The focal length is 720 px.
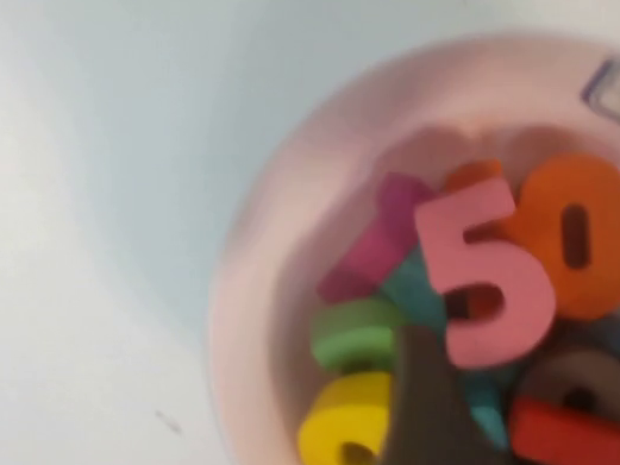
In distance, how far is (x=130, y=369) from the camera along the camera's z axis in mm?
201

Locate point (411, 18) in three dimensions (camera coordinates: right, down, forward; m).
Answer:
(0.024, -0.051, 0.175)

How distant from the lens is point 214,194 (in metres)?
0.188

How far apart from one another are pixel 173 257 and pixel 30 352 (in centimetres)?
5.2

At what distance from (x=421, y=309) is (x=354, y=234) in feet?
0.081

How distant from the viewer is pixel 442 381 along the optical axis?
92mm

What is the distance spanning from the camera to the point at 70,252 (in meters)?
0.199

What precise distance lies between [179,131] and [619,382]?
12.0cm

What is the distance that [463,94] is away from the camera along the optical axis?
163mm

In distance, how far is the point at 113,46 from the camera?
19.0 cm

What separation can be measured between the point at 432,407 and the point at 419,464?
14 mm

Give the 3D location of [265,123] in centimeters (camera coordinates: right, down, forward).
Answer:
(-1.1, -2.8, 18.4)

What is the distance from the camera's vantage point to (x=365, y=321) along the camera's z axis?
161 millimetres

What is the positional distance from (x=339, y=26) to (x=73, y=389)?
0.409 feet

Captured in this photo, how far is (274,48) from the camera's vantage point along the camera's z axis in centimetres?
18.2

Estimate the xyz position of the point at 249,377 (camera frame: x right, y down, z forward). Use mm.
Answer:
(-14, 34, 166)

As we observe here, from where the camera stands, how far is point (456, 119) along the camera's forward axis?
0.167 metres

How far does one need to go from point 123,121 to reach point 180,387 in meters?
0.075
